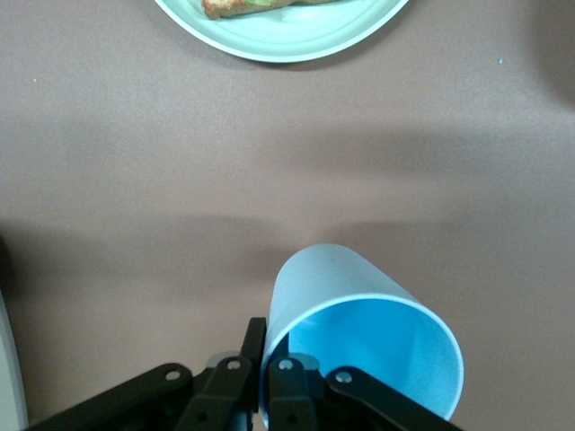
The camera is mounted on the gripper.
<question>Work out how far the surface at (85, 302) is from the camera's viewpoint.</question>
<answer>Close to 29.2 centimetres.</answer>
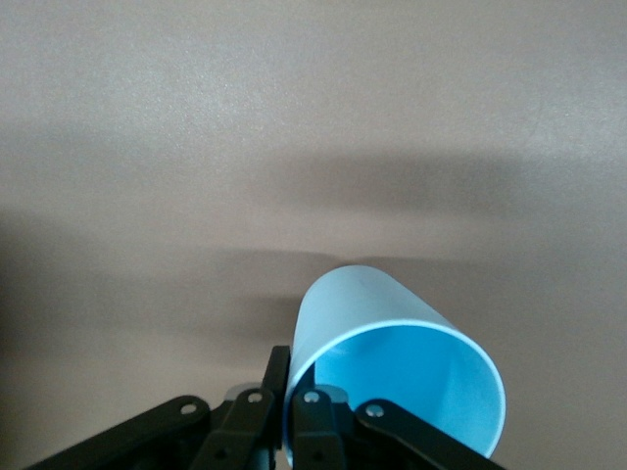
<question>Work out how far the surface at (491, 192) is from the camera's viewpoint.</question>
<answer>Close to 20.8 centimetres.</answer>
